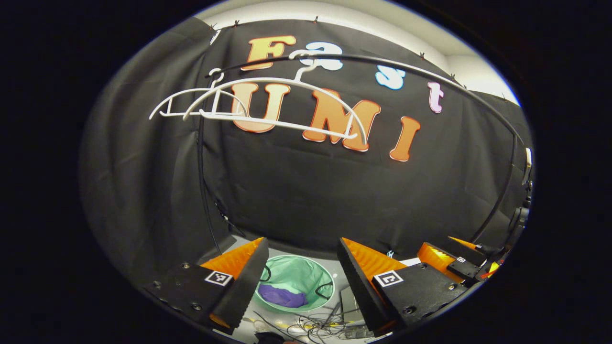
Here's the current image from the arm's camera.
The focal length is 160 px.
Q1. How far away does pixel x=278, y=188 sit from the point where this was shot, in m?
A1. 0.856 metres from the camera.

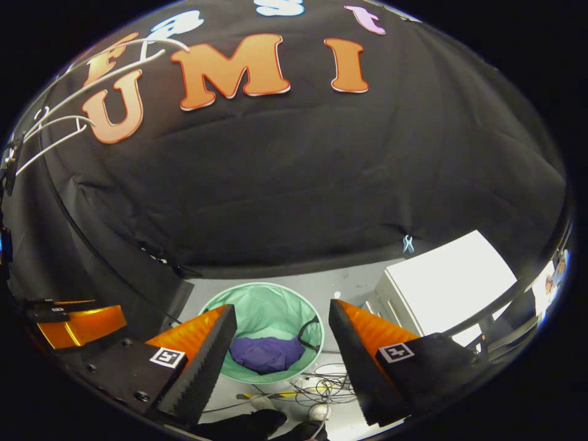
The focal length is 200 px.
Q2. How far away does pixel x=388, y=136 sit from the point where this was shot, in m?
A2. 0.708 metres from the camera.

